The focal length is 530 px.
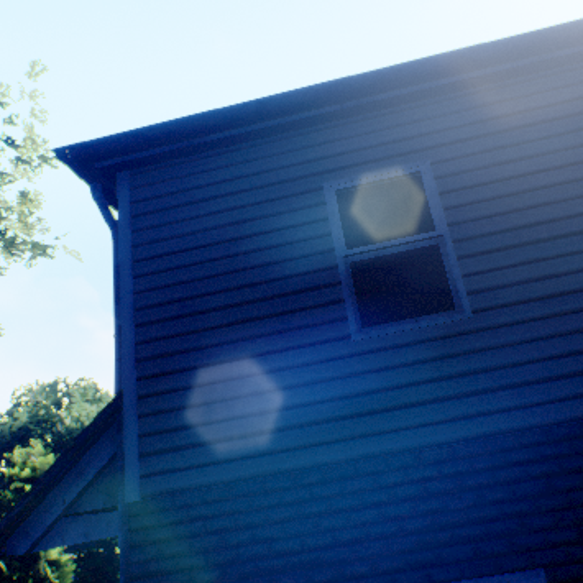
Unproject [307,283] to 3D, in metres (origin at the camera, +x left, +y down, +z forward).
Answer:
(-0.15, -0.08, 4.77)

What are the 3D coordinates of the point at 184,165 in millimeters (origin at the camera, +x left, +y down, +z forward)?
(1096, -1307, 5497)

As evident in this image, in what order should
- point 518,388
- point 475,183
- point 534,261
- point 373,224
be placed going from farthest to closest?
point 373,224 → point 475,183 → point 534,261 → point 518,388

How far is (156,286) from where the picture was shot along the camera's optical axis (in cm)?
509

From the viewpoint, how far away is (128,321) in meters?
5.01

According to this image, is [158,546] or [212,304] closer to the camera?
[158,546]

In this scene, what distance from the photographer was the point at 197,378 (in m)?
4.69

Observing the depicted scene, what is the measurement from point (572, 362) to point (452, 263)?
4.09 ft

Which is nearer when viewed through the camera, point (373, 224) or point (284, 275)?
point (284, 275)

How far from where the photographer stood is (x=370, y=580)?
12.7 feet

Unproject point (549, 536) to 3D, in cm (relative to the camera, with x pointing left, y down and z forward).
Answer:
(-187, 178, 372)

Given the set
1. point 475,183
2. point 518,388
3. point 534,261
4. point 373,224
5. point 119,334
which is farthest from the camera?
point 373,224

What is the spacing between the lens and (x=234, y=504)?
14.0 feet

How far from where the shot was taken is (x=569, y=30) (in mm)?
4584

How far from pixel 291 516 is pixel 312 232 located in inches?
97.0

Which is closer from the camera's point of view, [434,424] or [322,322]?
[434,424]

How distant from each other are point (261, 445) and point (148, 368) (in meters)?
1.28

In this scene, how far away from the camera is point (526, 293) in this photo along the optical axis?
14.2 ft

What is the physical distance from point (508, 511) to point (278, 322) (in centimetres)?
237

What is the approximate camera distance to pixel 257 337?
470 centimetres

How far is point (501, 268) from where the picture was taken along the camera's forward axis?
175 inches

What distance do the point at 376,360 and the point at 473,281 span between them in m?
1.08

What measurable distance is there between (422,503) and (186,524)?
190 cm
